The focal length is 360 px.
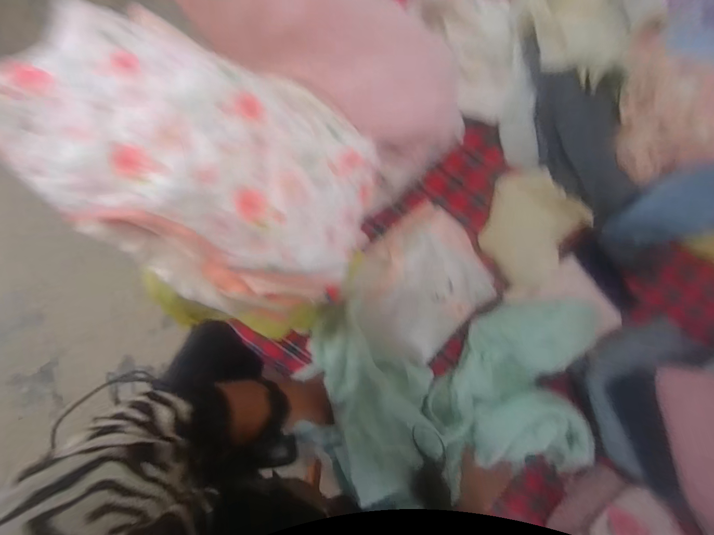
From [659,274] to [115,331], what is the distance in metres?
1.35

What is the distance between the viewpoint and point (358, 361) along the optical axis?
20.72 inches

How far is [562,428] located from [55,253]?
1329 mm

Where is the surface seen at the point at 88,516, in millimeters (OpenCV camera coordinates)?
(-142, 132, 192)

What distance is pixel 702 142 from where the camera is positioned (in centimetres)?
62.2

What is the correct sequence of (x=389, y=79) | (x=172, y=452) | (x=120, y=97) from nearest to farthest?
(x=172, y=452) → (x=120, y=97) → (x=389, y=79)

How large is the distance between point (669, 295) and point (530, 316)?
374mm

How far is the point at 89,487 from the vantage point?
0.21 m

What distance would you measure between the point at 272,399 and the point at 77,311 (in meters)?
0.91

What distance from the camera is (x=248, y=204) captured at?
1.108 feet

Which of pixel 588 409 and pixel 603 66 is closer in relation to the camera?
pixel 603 66

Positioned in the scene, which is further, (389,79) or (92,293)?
(92,293)

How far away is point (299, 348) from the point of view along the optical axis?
23.89 inches

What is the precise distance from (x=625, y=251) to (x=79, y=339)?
4.527 ft

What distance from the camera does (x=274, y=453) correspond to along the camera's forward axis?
1.455 ft

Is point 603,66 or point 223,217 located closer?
point 223,217

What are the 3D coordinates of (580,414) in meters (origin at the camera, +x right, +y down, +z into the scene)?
(0.380, 0.251, 0.615)

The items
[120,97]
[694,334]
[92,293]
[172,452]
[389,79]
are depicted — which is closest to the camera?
[172,452]

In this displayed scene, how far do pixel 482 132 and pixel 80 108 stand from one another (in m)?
0.54

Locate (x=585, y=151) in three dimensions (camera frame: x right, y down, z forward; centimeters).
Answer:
(35.9, -18.3, 56.9)

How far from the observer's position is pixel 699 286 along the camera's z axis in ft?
2.28

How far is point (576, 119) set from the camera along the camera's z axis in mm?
564

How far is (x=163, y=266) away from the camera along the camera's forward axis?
426 mm
